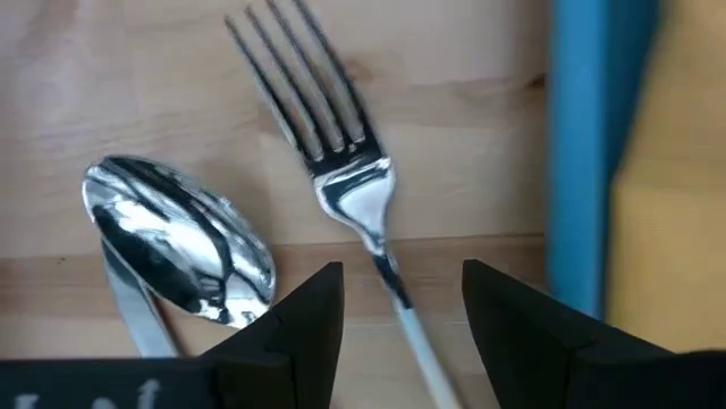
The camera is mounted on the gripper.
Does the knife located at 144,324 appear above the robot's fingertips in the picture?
no
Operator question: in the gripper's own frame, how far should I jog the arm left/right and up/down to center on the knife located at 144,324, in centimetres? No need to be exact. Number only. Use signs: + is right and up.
[-10, -4]
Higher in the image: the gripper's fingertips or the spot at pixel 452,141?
the spot at pixel 452,141
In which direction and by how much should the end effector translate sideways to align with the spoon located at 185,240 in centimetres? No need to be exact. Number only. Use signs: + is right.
-7
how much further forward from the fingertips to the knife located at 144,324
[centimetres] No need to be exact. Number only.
2
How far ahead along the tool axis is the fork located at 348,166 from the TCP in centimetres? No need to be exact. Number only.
2
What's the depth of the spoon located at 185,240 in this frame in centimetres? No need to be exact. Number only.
12
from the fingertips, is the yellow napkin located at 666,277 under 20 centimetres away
yes
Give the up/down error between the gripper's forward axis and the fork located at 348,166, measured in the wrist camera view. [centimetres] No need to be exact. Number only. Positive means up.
3
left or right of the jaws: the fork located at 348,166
left
